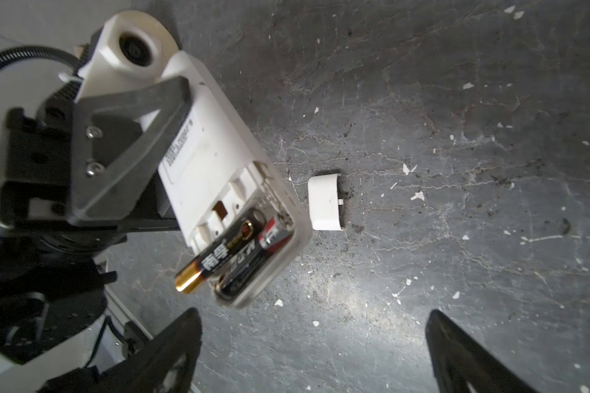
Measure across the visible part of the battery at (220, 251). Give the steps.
True size ≈ 4.5 cm
Edge pixels: (177, 290), (262, 215)
Apparent size = √((262 − 177)² + (290 − 215)²) = 113 px
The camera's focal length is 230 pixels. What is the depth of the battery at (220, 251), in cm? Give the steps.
Distance = focal length × true size ÷ apparent size = 230 × 4.5 ÷ 113 = 9.2 cm
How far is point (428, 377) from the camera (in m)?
0.199
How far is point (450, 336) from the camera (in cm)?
7.8
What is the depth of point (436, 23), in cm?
19.3
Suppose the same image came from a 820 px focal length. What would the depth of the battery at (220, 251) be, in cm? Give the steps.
Distance = focal length × true size ÷ apparent size = 820 × 4.5 ÷ 113 = 32.7 cm
